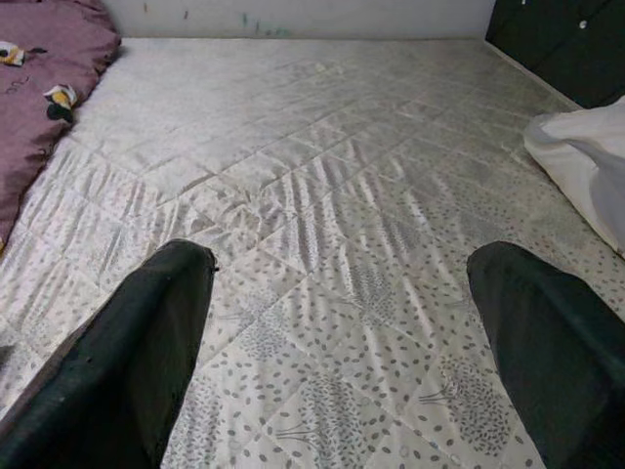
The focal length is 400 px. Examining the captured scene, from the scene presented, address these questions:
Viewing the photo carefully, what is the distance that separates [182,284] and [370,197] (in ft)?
2.058

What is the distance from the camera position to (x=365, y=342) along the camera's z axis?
0.474m

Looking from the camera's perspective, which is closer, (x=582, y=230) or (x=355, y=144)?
(x=582, y=230)

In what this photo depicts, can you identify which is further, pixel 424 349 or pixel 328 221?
pixel 328 221

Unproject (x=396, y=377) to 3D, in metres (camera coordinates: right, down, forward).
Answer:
(0.093, 0.161, 0.443)

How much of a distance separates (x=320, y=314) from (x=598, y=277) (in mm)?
423

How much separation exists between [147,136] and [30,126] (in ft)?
0.698

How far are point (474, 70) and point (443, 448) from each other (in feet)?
3.583

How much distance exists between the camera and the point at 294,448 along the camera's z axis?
38.5 cm

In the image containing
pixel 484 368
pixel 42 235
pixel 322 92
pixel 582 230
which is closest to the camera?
pixel 484 368

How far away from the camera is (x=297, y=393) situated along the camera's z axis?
425mm

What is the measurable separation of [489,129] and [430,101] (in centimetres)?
17.2

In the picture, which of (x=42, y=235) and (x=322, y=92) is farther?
(x=322, y=92)

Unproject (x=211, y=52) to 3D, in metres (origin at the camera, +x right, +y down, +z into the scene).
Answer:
(-0.299, -0.528, 1.169)

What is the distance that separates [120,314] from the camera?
6.3cm

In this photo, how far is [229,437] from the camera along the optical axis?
1.280 feet

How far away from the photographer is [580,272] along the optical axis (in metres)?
0.596

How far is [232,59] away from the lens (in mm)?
1139

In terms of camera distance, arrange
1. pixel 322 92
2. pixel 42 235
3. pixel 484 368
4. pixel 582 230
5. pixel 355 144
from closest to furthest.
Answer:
pixel 484 368
pixel 42 235
pixel 582 230
pixel 355 144
pixel 322 92

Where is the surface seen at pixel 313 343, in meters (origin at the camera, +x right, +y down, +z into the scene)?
(0.001, 0.131, 0.470)

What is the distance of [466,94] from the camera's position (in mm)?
1042

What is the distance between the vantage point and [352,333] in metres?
0.483

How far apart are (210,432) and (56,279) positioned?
0.997 ft
